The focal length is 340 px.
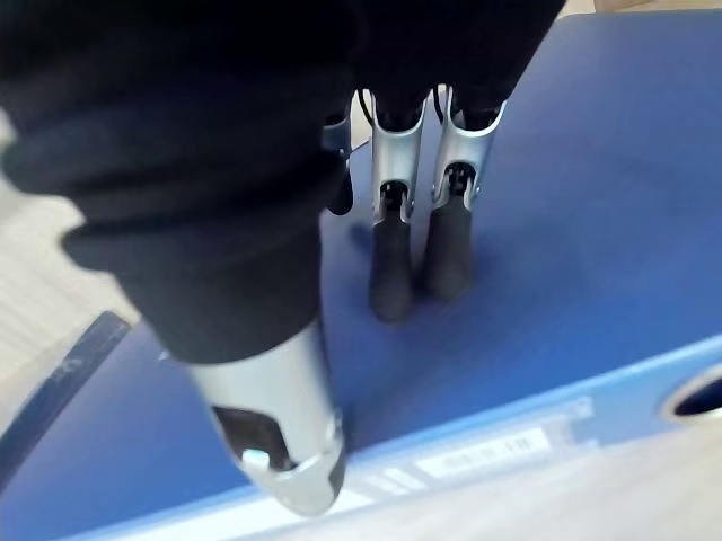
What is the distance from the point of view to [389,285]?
11.4 centimetres

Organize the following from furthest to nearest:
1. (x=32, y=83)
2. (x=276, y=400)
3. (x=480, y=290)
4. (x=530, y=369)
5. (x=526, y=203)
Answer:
1. (x=526, y=203)
2. (x=480, y=290)
3. (x=530, y=369)
4. (x=276, y=400)
5. (x=32, y=83)

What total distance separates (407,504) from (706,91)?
20.0cm

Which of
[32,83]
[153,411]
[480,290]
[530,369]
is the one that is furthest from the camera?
[153,411]

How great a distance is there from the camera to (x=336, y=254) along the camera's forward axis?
160mm

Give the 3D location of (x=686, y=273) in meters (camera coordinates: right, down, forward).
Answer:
(0.081, -0.003, 0.082)

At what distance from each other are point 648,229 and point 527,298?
0.039m

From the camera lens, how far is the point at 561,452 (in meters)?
0.103

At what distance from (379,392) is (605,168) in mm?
116

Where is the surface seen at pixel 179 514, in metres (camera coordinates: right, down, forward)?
(-0.054, 0.074, 0.110)

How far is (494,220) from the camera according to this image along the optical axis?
132 mm

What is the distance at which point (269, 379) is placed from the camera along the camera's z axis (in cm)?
6.2

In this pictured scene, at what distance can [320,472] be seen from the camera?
0.080 meters

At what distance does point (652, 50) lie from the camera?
18.0 cm

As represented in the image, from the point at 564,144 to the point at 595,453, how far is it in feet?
0.407

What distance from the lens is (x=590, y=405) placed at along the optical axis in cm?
8.3

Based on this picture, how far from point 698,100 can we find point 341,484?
0.189m

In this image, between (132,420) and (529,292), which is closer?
(529,292)

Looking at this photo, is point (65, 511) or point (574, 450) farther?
point (65, 511)

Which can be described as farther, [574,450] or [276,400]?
[574,450]

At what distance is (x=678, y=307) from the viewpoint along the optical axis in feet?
0.256

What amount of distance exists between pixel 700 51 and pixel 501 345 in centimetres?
18.5

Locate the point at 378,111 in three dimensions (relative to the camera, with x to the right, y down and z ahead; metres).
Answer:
(0.010, -0.061, 0.121)
